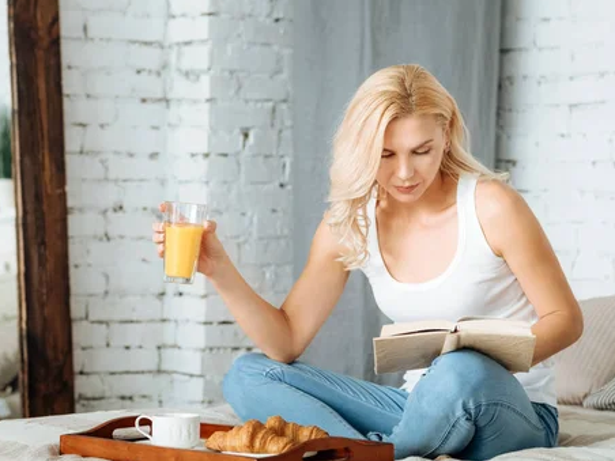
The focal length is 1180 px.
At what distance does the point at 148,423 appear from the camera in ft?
7.21

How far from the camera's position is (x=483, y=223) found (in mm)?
2287

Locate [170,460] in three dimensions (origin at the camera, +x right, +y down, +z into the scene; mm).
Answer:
(-210, 353, 1808)

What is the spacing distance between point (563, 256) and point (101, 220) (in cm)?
155

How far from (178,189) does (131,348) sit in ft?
1.69

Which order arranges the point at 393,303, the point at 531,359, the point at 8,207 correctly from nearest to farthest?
the point at 531,359
the point at 393,303
the point at 8,207

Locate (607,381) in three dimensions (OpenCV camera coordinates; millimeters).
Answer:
(710, 357, 2798)

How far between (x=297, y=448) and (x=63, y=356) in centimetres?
187

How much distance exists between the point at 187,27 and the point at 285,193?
592mm

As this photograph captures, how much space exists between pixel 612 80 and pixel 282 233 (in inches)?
47.2

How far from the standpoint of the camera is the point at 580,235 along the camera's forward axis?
3925 millimetres

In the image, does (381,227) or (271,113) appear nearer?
(381,227)

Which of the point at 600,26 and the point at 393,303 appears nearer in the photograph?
the point at 393,303

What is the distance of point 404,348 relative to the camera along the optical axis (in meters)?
1.97

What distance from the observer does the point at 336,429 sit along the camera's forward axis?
2163 millimetres

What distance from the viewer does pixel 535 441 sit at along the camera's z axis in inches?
83.9

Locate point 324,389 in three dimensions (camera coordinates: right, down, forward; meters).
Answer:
(0.03, 0.31, 2.28)

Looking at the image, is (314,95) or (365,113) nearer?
(365,113)

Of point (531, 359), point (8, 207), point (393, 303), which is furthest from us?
point (8, 207)

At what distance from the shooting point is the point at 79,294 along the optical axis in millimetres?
3563

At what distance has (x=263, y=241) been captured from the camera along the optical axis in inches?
143

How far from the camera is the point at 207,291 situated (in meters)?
3.58

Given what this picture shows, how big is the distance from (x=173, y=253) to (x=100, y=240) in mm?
1438
